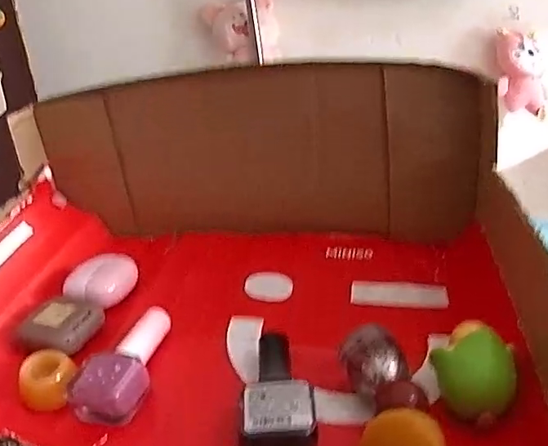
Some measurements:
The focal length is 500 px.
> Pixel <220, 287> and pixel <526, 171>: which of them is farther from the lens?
pixel <526, 171>
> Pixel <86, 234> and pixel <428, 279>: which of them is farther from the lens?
pixel <86, 234>
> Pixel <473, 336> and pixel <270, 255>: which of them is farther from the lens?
pixel <270, 255>
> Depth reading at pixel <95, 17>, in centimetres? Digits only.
135.6
